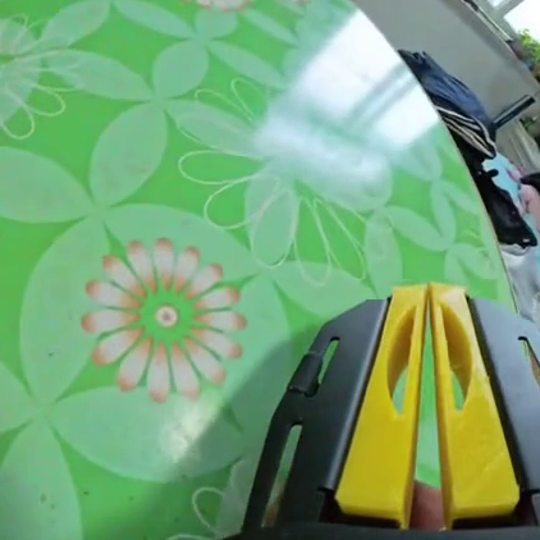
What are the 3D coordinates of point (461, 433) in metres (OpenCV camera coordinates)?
(0.037, 0.034, 0.062)

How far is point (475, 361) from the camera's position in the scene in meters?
0.07

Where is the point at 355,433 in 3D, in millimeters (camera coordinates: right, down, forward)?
(17, 35, 71)

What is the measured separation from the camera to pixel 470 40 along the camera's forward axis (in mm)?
1749

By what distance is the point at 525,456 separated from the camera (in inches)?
2.02

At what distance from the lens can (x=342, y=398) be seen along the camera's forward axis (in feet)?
0.26

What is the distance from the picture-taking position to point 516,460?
2.05 inches

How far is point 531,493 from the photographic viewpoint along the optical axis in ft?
0.15

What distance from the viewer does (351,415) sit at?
0.07 meters

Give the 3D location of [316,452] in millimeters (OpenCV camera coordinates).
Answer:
(8, 38, 70)

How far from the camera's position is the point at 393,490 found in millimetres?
57

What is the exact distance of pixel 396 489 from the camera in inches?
2.26
